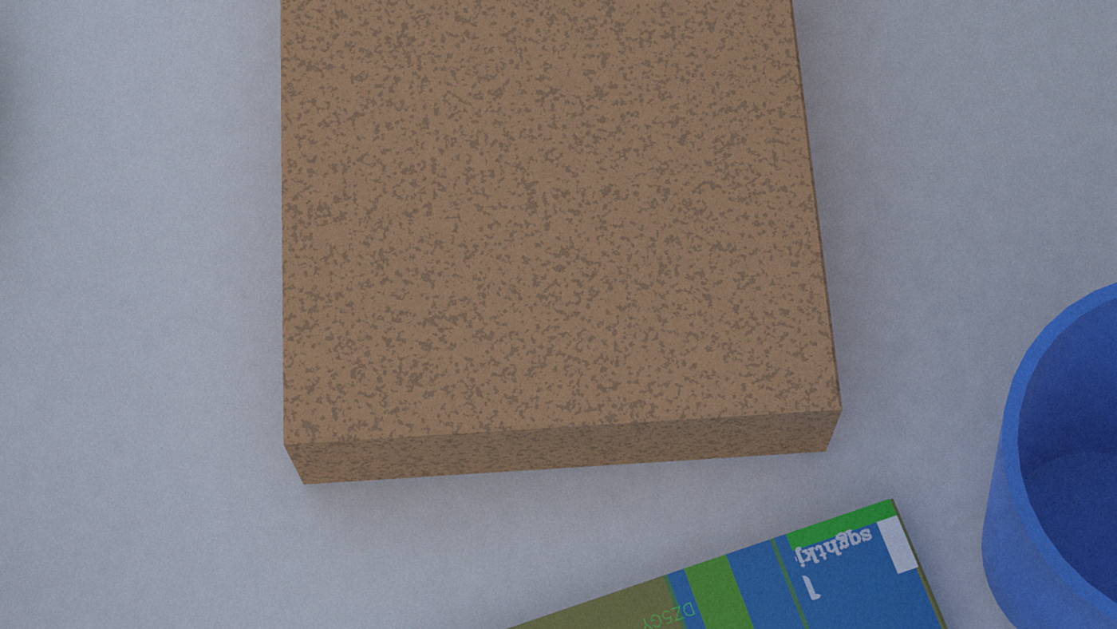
**Report the depth value at point x=455, y=310. Answer in centimetres. Just the number.**
42.3

**Looking at this photo, what's the depth of point x=1073, y=472 in centimetres? Just the number.**
43.7

**Need depth of point x=647, y=626 from the camera. Answer in centimetres. Just the number.**
41.9

**I'd like the distance from the camera to point x=1028, y=179. Answer in centimetres. Just the number.**
46.9

**What is the Euclidean distance between point x=342, y=475 and point x=455, y=310 in centimetres? Just the number.**
4.9

**I want to know how far point x=833, y=409 is from the camera. Answer in centimetres. Just the number.**
41.4

**Range to point x=342, y=475 in centimetres? Just the number.**
43.7

**Let me know the depth of point x=747, y=346. Answer in centimetres. Just the number.**
41.9

